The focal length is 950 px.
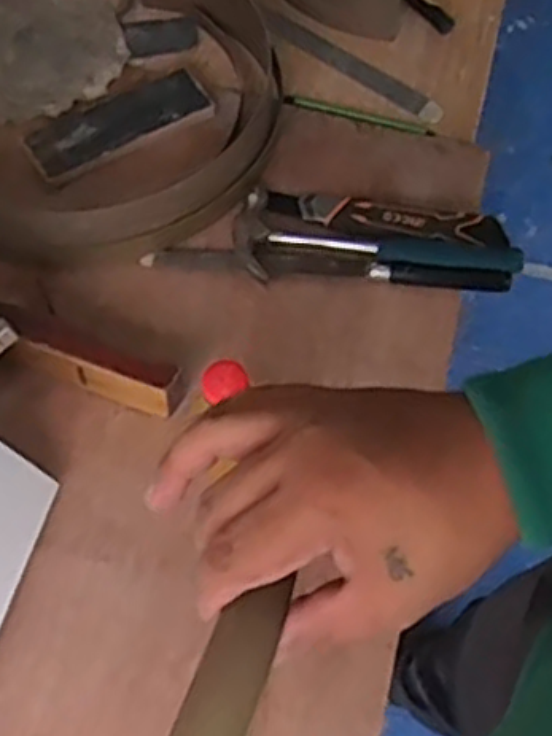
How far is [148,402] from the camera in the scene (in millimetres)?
809

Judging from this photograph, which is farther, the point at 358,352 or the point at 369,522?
the point at 358,352

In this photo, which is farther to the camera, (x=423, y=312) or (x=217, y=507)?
(x=423, y=312)

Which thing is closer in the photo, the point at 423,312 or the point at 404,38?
the point at 423,312

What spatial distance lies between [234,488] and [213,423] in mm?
31

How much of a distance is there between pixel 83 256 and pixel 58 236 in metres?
0.029

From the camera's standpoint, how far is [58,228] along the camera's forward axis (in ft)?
2.718

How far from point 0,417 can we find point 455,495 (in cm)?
55.5

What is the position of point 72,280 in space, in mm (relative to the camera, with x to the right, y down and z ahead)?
(-176, -78, 842)

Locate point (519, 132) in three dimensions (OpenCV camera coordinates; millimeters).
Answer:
(436, -421, 1645)

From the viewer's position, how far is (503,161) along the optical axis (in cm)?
163.1

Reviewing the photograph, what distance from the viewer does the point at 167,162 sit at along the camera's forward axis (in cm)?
89.5

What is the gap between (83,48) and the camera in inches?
37.96

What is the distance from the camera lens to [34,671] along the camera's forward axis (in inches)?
28.52

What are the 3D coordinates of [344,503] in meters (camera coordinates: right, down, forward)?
(0.024, 0.046, 0.336)

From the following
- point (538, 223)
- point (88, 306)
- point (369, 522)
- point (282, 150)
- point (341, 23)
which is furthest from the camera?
point (538, 223)

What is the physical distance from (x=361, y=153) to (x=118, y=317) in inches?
11.40

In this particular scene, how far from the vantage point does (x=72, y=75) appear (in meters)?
0.947

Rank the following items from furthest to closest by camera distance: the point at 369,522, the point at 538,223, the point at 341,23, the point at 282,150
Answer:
the point at 538,223 > the point at 341,23 > the point at 282,150 > the point at 369,522

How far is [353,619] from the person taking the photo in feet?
1.188

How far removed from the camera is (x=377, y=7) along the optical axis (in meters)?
0.995

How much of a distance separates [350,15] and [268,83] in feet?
0.440

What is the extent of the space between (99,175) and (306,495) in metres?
0.614
